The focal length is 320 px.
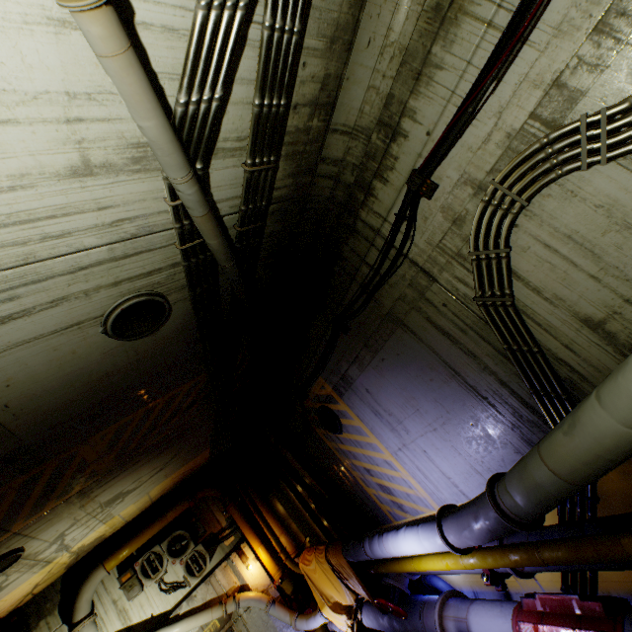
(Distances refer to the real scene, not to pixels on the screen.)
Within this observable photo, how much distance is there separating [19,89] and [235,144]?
69.0 inches

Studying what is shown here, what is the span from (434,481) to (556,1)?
6864 millimetres

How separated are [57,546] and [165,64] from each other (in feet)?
35.8

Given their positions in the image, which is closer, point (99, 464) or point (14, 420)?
point (14, 420)

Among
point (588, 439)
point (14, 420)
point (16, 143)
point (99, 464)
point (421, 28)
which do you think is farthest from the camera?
point (99, 464)

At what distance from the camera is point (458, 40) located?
320cm

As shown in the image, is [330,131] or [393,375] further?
[393,375]

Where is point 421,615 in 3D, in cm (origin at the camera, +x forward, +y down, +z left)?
(646, 612, -215)

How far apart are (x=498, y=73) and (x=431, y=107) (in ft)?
2.35

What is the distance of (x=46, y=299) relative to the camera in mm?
3141

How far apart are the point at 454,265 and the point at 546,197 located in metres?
1.21

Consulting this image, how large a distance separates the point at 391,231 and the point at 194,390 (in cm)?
536

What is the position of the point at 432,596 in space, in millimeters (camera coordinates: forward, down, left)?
(6637, 5900, -2437)

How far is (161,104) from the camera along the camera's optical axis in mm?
2430

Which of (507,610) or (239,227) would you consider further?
(507,610)

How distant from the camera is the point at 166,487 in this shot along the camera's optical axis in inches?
436

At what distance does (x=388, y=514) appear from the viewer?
7.95 metres

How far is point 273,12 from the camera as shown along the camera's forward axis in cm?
261

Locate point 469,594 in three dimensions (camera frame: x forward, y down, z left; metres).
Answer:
(6.76, 5.97, -3.28)

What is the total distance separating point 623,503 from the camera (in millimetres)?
3893

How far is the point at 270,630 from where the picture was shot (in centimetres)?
1021

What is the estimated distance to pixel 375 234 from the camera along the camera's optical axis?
15.8 ft

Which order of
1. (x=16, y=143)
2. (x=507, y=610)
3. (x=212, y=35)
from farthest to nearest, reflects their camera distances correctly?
(x=507, y=610), (x=212, y=35), (x=16, y=143)
